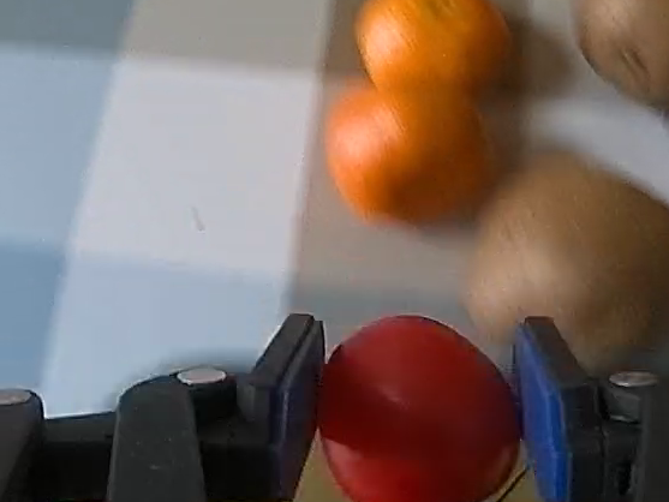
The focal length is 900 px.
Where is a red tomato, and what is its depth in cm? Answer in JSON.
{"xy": [420, 422], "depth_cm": 13.7}
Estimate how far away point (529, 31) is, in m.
0.292
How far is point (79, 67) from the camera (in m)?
0.272
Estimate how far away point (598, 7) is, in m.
0.258
